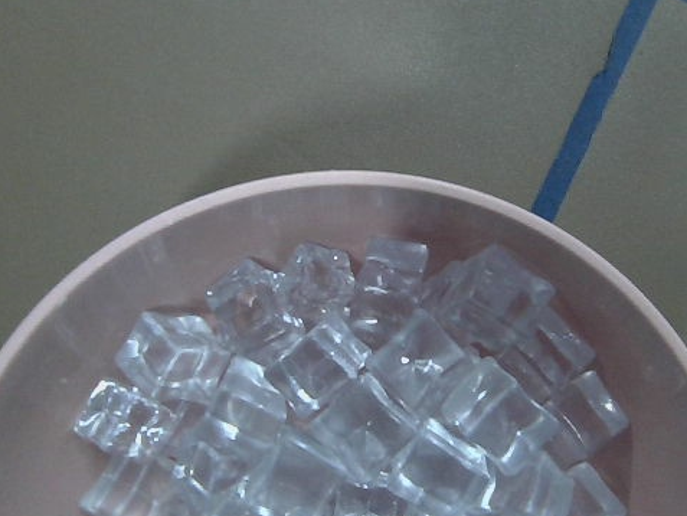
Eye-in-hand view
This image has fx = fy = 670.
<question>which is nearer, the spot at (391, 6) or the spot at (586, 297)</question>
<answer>The spot at (586, 297).</answer>
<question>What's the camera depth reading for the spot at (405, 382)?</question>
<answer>Around 20.0 cm.</answer>
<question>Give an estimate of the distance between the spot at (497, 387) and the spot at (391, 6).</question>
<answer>Around 15.2 cm.</answer>
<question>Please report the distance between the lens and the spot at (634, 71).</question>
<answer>Around 25.4 cm.</answer>
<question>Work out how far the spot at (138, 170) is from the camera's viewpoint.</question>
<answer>Around 26.1 cm.</answer>
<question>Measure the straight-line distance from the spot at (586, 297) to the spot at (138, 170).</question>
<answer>Around 17.3 cm.</answer>
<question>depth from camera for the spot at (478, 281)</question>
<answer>Around 19.7 cm.</answer>
